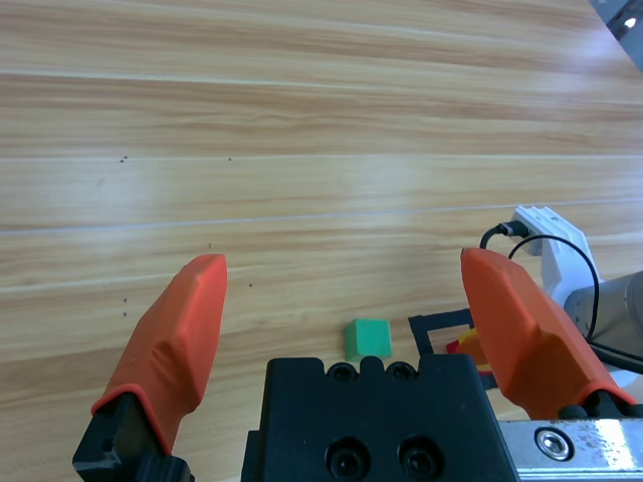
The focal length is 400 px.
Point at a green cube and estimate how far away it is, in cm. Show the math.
Location: (367, 335)
Edges: (346, 340), (391, 338)
Size in the image = sqrt((391 - 346)**2 + (340 - 338)**2) = 45 px
Actual size ~ 5.1 cm
Distance from the camera = focal length * actual size / size in the image = 400 * 5.1 / 45 = 45.3 cm
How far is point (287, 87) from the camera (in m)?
0.629
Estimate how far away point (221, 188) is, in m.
0.519
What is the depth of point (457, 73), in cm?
75.2
